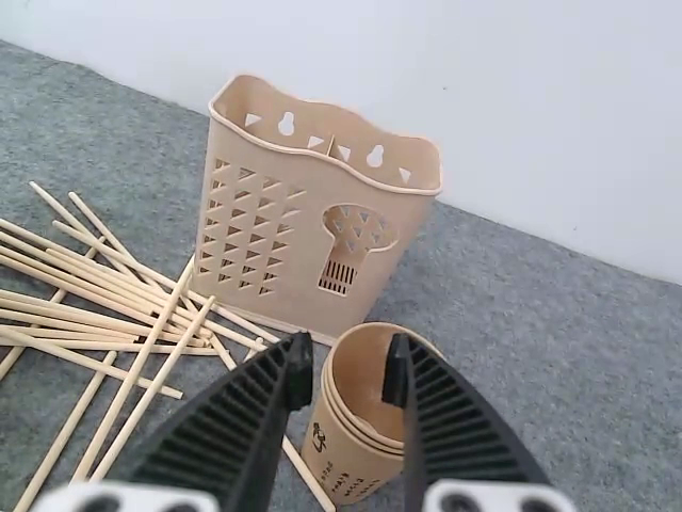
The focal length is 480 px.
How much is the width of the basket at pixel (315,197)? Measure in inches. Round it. About 5 inches across.
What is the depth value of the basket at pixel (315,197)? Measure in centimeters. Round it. That's 30 centimeters.
